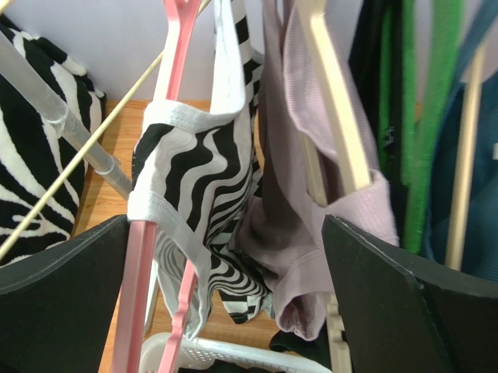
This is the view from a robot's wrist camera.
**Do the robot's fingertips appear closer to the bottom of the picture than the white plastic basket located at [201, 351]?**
no

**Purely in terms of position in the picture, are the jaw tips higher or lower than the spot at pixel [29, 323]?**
higher

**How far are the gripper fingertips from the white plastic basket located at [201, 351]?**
357 mm

